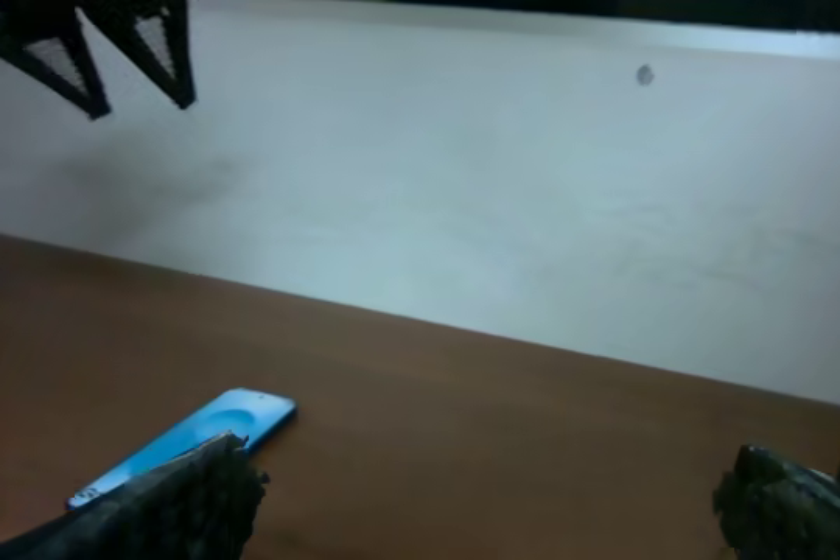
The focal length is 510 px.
| measured fingertip distance to the phone located at 246,413 (mm) | 415 |
